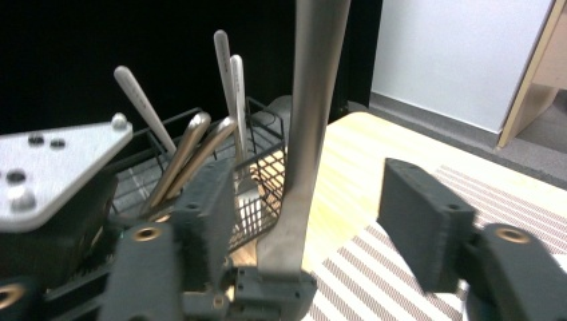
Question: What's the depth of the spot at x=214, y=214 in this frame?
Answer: approx. 0.072 metres

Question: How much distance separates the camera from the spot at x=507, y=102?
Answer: approx. 1.240 metres

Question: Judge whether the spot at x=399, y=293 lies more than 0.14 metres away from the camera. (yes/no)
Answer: yes

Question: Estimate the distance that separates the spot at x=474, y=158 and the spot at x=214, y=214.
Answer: approx. 0.451 metres

